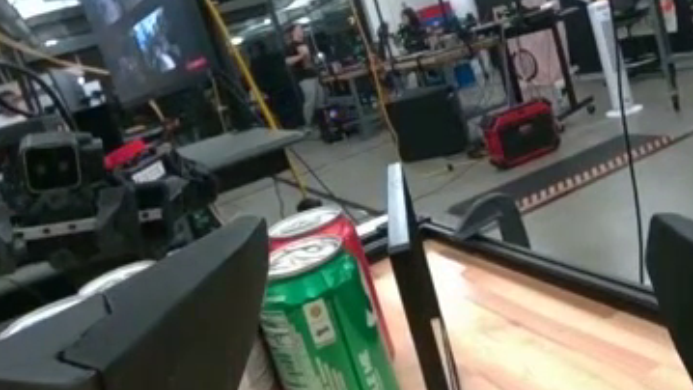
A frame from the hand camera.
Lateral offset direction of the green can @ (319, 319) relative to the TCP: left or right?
From what I can see, left.
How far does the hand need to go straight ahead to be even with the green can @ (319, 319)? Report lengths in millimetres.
Roughly 187 millimetres.
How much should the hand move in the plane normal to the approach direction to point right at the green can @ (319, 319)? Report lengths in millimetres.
You'd move 58 millimetres left and 162 millimetres down.
